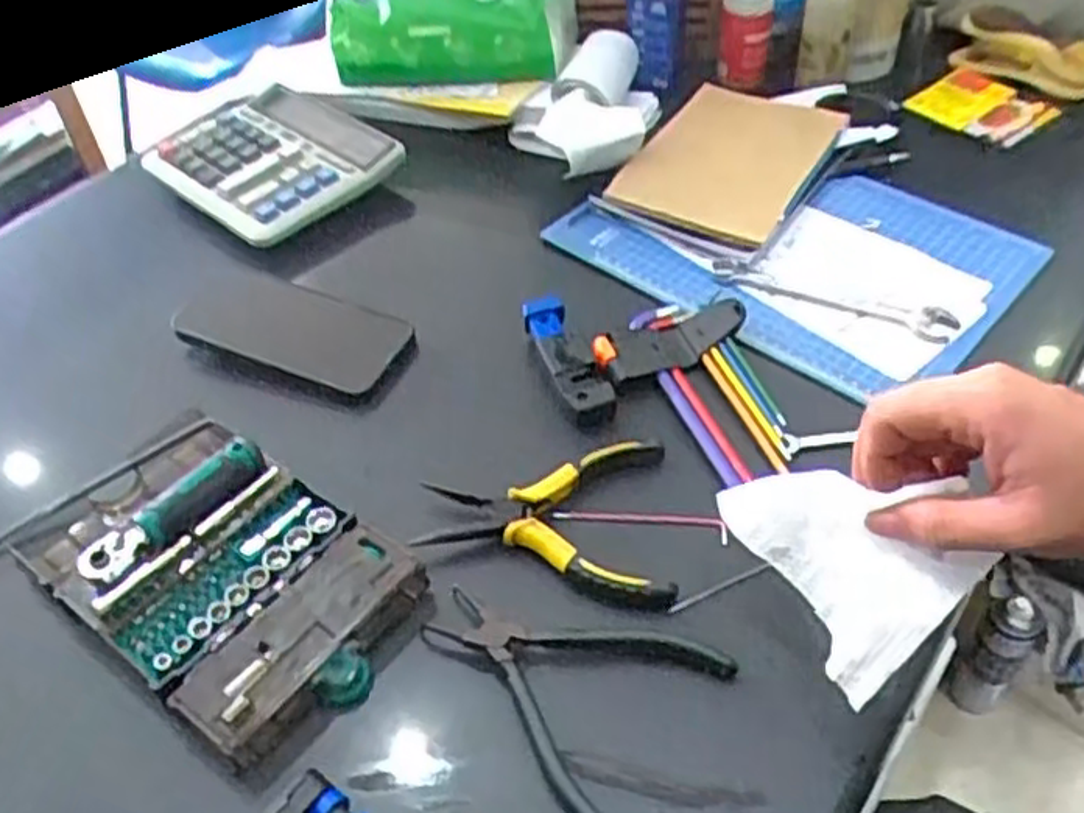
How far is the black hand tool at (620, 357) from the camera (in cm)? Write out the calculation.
Opposite edges: (523, 316), (745, 316)
True size across the line of sight ≈ 14.9 cm
Size in the image = 745 - 523 = 222 px
Focal length ≈ 980 px
Depth = focal length * true size / size in the image = 980 * 14.9 / 222 = 65.8 cm
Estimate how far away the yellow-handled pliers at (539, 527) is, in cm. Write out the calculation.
Opposite edges: (423, 484), (661, 458)
True size across the line of sight ≈ 13.8 cm
Size in the image = sqrt((661 - 423)^2 + (484 - 458)^2) = 239 px
Depth = focal length * true size / size in the image = 980 * 13.8 / 239 = 56.6 cm
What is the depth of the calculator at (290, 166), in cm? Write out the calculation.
Opposite edges: (140, 164), (406, 152)
True size across the line of sight ≈ 22.2 cm
Size in the image = sqrt((406 - 140)^2 + (164 - 152)^2) = 266 px
Depth = focal length * true size / size in the image = 980 * 22.2 / 266 = 81.8 cm
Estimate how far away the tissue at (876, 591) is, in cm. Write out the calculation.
Opposite edges: (720, 490), (864, 706)
True size across the line of sight ≈ 12.2 cm
Size in the image = sqrt((864 - 720)^2 + (706 - 490)^2) = 260 px
Depth = focal length * true size / size in the image = 980 * 12.2 / 260 = 46.0 cm
